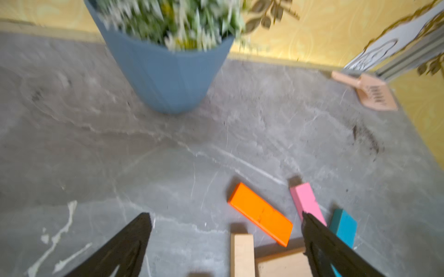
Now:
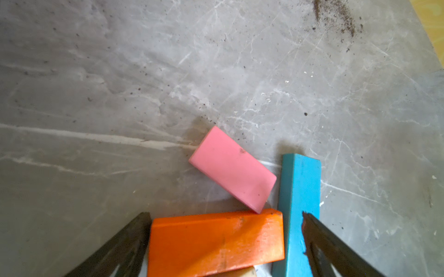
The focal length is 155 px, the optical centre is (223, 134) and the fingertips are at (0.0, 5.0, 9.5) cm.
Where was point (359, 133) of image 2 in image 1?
[381, 214]
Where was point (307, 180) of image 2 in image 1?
[348, 226]
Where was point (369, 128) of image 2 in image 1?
[389, 214]
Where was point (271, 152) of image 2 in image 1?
[327, 205]
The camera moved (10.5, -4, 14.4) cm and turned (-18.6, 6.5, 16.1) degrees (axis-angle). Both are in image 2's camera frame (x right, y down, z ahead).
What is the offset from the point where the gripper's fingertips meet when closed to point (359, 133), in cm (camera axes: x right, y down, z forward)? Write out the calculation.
Same point in image 1: (381, 214)
Lens distortion: small, but non-square pixels can throw off triangulation
Depth by eye ~ 17.3 cm
Right of the camera = (x - centre x) * depth / focal length = (359 - 223) * 17.3 / 155 = 15.2 cm
Down from the camera = (y - centre y) * depth / focal length = (133 - 134) * 17.3 / 155 = -0.1 cm
Offset = (right, down, depth) - fingertips = (15.2, -0.1, 17.3) - (0.0, 5.0, 9.5) = (15.2, -5.1, 7.8) cm
Between the fingers? no
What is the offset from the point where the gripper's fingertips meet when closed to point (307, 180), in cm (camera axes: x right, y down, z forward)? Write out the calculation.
Same point in image 1: (348, 226)
Lens distortion: small, but non-square pixels can throw off triangulation
Depth by eye ~ 12.6 cm
Right of the camera ~ 6.9 cm
Down from the camera ~ 3.5 cm
Offset = (right, down, depth) - fingertips = (6.9, 3.5, 12.6) - (0.0, 5.0, 9.5) = (6.9, -1.5, 3.1) cm
Between the fingers? no
